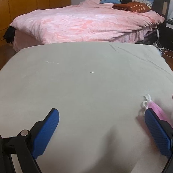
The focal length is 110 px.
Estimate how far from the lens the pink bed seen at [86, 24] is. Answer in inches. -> 24.0 inches.
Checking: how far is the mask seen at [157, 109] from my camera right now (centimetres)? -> 15.8 centimetres.
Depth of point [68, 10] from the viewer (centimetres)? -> 123.6 centimetres.
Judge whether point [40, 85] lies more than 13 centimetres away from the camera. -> Yes.
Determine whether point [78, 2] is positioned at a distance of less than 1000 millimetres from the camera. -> No.
